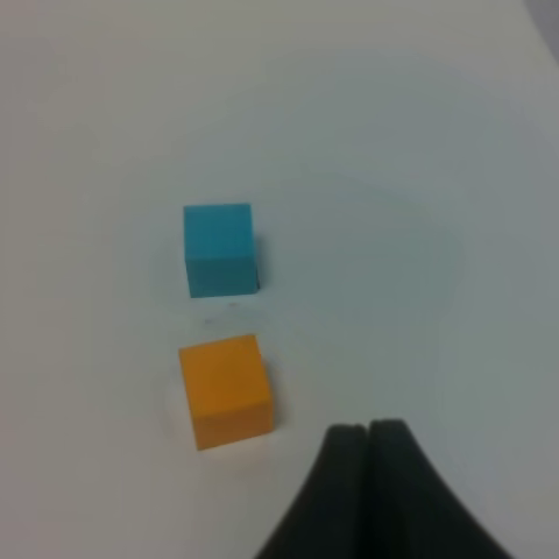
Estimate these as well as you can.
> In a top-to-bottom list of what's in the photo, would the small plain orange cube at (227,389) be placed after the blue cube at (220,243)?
yes
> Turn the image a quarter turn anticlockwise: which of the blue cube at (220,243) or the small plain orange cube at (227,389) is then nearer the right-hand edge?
the small plain orange cube
